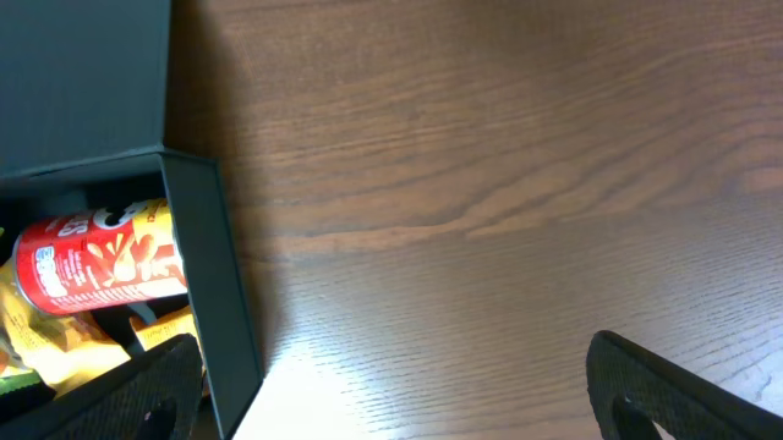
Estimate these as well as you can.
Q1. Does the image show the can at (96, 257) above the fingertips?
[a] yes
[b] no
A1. a

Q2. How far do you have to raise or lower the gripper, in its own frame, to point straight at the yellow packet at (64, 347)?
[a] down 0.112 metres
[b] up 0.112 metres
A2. a

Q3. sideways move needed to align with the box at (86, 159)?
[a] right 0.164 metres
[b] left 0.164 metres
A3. b

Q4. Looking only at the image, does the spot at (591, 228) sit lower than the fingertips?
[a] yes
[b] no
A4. b

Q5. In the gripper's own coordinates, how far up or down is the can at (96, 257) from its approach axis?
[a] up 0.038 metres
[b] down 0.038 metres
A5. b

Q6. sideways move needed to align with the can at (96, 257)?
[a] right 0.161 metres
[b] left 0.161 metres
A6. b

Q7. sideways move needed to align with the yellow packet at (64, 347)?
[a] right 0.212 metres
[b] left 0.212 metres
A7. b

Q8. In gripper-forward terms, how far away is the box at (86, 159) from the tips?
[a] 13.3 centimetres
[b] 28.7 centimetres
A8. a

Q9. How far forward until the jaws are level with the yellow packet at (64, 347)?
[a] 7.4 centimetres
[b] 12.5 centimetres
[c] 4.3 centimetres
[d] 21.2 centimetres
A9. b

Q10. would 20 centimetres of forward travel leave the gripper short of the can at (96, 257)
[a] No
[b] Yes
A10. a

